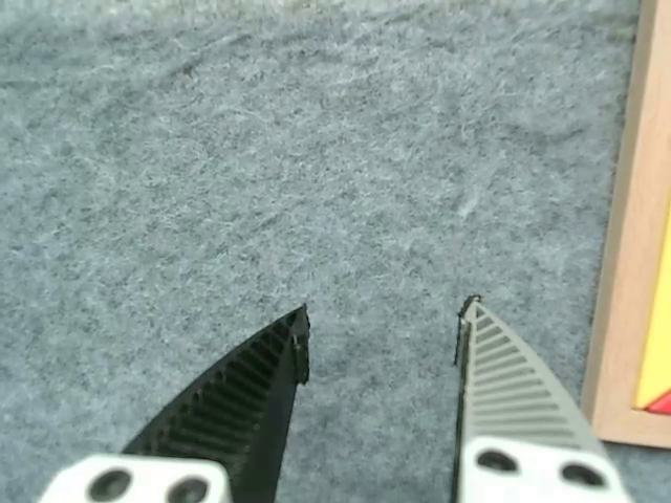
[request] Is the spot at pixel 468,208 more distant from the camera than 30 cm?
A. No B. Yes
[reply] A
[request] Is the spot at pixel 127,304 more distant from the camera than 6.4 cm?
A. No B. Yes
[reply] B
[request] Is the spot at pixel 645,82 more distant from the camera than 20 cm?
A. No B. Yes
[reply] A
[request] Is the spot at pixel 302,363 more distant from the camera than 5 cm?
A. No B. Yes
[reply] B
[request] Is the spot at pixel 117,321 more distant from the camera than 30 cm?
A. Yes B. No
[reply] B
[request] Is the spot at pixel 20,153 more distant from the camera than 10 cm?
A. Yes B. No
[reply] A
